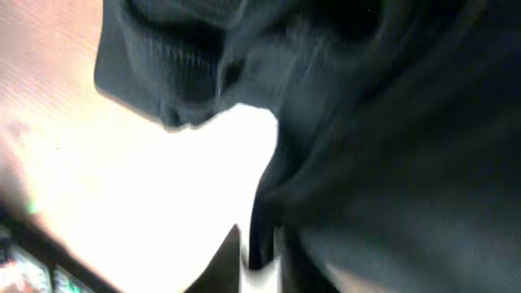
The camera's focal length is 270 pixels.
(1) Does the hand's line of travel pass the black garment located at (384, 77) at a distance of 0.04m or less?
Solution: no
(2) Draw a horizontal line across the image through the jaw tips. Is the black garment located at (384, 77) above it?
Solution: yes
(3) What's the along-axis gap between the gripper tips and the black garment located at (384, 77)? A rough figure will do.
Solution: 5cm
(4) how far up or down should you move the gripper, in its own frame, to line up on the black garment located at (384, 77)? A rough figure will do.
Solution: up 5cm
